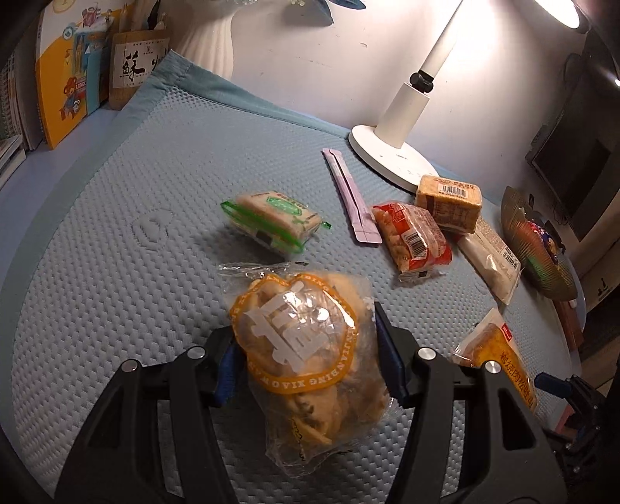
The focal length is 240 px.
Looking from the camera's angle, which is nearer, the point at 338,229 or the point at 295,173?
the point at 338,229

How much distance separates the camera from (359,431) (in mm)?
74

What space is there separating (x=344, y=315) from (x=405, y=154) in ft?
1.046

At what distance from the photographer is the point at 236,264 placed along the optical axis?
0.138m

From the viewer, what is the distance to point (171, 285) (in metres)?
0.116

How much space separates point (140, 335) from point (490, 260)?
325mm

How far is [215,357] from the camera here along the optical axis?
7.3 cm

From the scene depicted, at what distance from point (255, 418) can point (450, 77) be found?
0.521m

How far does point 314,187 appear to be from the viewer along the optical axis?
21.3 cm

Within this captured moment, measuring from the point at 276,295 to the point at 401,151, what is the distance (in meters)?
0.328

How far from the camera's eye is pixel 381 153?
289 millimetres

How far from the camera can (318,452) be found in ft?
0.211

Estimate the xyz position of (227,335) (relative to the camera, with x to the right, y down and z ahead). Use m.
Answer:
(-0.032, 0.034, 0.086)

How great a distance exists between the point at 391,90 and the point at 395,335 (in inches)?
15.91

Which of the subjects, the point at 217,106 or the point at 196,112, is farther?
the point at 217,106

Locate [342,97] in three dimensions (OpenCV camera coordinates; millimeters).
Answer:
(55, -253, 339)

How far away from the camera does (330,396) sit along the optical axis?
74 millimetres

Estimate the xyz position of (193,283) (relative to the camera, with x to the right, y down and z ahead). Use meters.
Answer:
(-0.065, 0.020, 0.123)

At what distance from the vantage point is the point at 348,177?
0.769ft

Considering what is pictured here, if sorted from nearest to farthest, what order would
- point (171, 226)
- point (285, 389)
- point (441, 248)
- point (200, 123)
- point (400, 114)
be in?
point (285, 389) < point (171, 226) < point (441, 248) < point (200, 123) < point (400, 114)

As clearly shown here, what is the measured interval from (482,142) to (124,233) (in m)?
0.626

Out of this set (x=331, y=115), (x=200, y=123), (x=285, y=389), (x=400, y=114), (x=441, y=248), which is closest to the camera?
(x=285, y=389)
